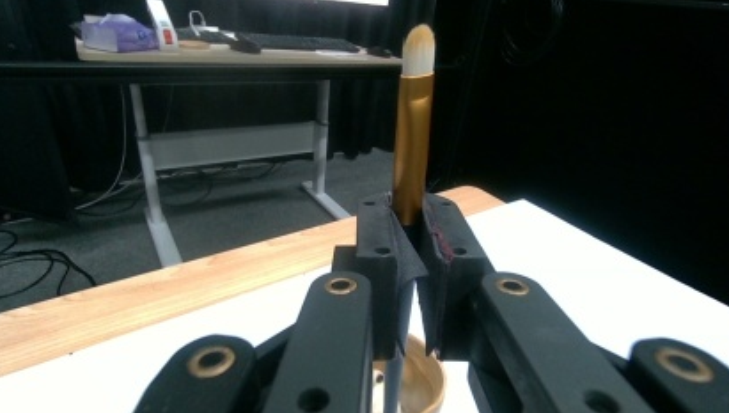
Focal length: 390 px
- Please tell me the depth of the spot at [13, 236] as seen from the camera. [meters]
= 1.49
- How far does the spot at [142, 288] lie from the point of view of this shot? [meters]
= 0.39
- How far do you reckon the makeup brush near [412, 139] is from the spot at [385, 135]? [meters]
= 2.56
